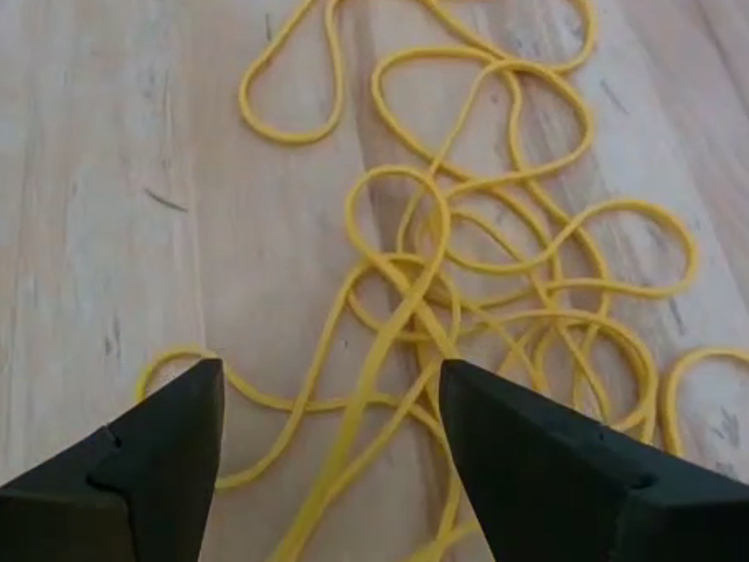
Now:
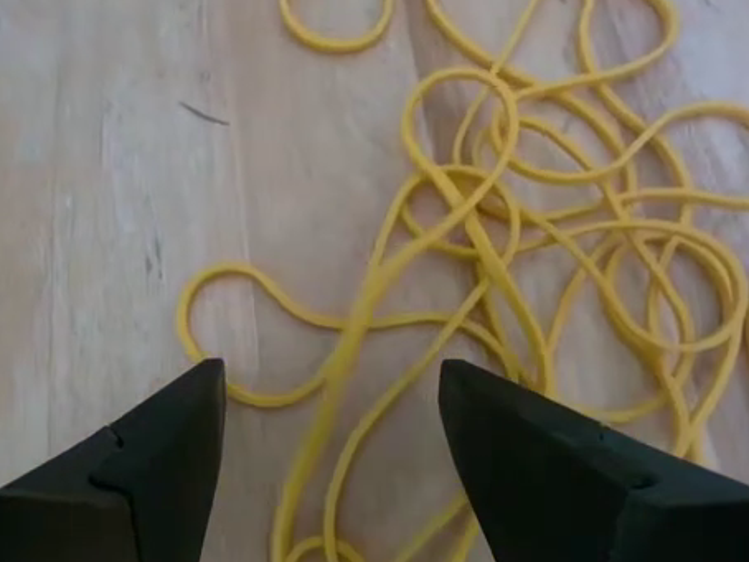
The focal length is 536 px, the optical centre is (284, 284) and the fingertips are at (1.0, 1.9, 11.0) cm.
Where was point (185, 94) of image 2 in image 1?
[148, 181]
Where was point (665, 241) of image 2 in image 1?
[586, 327]
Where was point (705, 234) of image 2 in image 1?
[622, 321]
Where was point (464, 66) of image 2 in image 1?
[406, 161]
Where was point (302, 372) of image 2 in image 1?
[257, 452]
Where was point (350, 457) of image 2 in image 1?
[309, 532]
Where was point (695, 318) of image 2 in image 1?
[614, 401]
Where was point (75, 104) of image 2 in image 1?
[42, 188]
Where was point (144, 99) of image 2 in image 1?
[108, 184]
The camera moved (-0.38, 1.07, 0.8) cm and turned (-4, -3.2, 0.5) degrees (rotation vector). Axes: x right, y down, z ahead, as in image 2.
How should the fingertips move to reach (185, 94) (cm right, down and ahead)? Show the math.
In image 1: (148, 181)
Lens distortion: small
Corrected for the turn = (148, 181) rotated by (4, 3.2, -0.5) degrees = (177, 144)
Shift in y = 144 - 94 = 50 px
Pixels from centre = 144 - 284 = -140 px
Depth = (focal length · move down - pixels from centre · move ahead) / shift = (536 · 1.07 - (-140) · 0.8) / 50 = (573.52 - (-112)) / 50 = 685.52 / 50 = 13.7 cm
Right of the camera = (x - centre x) · depth / focal length = (185 - 284) · 13.7 / 536 = -2.5 cm
Down from the camera = (y - centre y) · depth / focal length = (94 - 284) · 13.7 / 536 = -4.9 cm
From the fingertips = (right, down, depth) - fingertips = (-2.5, -4.9, 13.7) - (1.0, 1.9, 11.0) = (-3.5, -6.8, 2.7) cm
Between the fingers? no
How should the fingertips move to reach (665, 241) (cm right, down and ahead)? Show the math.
In image 1: (586, 327)
Lens distortion: small
Corrected for the turn = (586, 327) rotated by (4, 3.2, -0.5) degrees = (626, 287)
Shift in y = 287 - 241 = 46 px
Pixels from centre = 287 - 284 = 3 px
Depth = (focal length · move down - pixels from centre · move ahead) / shift = (536 · 1.07 - 3 · 0.8) / 46 = (573.52 - 2.4) / 46 = 571.12 / 46 = 12.4 cm
Right of the camera = (x - centre x) · depth / focal length = (665 - 284) · 12.4 / 536 = 8.8 cm
Down from the camera = (y - centre y) · depth / focal length = (241 - 284) · 12.4 / 536 = -1.0 cm
From the fingertips = (right, down, depth) - fingertips = (8.8, -1.0, 12.4) - (1.0, 1.9, 11.0) = (7.8, -2.9, 1.4) cm
Between the fingers? no
